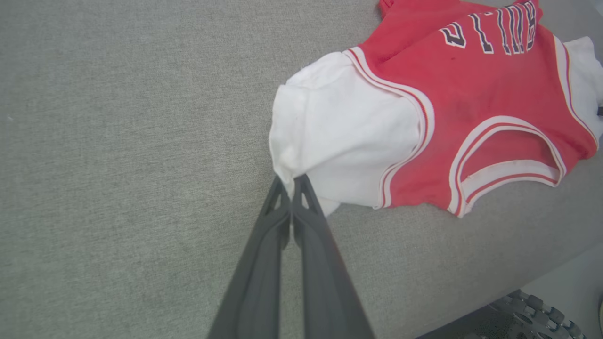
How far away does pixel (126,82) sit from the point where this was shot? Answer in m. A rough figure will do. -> Looks like 0.19 m.
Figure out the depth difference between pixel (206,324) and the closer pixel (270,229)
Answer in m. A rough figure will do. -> The gap is 0.08 m.
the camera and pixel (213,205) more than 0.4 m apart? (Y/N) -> N.
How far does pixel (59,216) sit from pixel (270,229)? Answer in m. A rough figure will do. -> Estimated: 0.18 m.
